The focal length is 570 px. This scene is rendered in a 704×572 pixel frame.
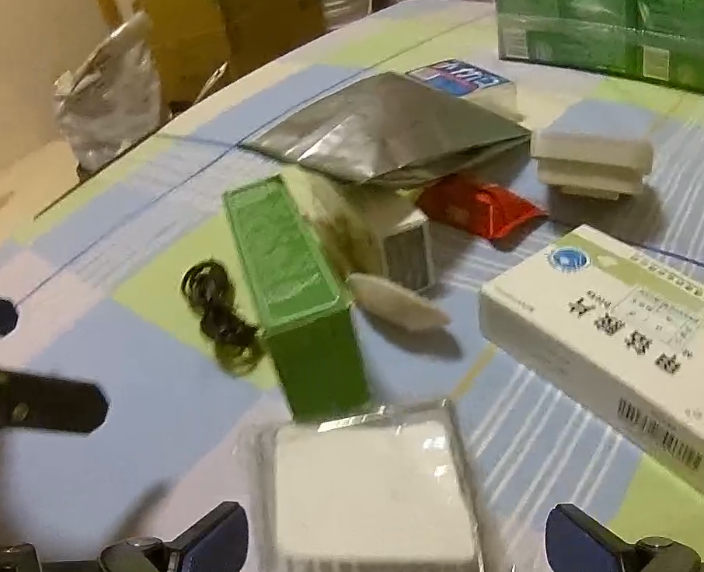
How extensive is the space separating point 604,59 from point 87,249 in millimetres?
463

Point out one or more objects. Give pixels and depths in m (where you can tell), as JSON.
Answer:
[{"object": "coiled black cable", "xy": [217, 317]}, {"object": "white medicine box", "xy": [639, 341], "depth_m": 0.208}, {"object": "red wrapper", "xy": [479, 210], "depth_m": 0.317}, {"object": "clear plastic packet", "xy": [372, 503]}, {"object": "crinkled silver foil pouch", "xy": [392, 127], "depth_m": 0.314}]

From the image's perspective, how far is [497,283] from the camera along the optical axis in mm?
248

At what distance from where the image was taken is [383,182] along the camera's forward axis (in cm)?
28.1

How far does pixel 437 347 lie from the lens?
0.867 feet

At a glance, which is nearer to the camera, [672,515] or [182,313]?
[672,515]

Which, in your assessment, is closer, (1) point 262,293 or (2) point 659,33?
(1) point 262,293

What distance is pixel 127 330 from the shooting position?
0.343 m

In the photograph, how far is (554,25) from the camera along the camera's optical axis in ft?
1.611

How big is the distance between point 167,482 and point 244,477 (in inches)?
1.54

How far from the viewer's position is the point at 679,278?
0.230 m

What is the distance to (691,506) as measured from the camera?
178mm

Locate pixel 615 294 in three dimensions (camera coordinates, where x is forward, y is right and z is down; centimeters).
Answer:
(22.9, 10.9, 0.1)

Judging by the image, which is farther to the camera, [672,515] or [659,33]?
[659,33]

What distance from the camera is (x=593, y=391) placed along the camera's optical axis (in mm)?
214

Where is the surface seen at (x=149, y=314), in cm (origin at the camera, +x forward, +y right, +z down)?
(35.2, -12.5, 1.4)

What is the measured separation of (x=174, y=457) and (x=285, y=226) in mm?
119
